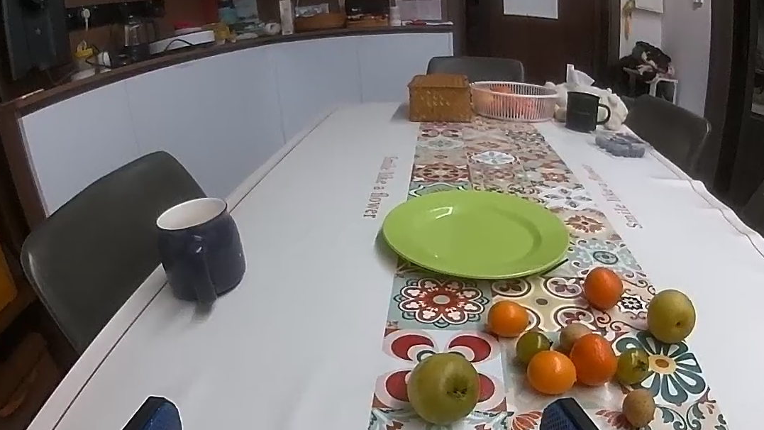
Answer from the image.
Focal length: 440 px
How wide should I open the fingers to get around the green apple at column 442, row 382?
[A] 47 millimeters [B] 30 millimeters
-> A
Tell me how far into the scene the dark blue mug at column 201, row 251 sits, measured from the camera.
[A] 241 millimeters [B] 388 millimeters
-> B
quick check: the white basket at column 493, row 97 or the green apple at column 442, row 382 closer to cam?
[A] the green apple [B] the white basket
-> A
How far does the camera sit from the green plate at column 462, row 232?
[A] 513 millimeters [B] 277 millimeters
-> A
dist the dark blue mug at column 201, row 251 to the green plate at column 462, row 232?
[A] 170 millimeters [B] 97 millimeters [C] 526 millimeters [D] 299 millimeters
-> D
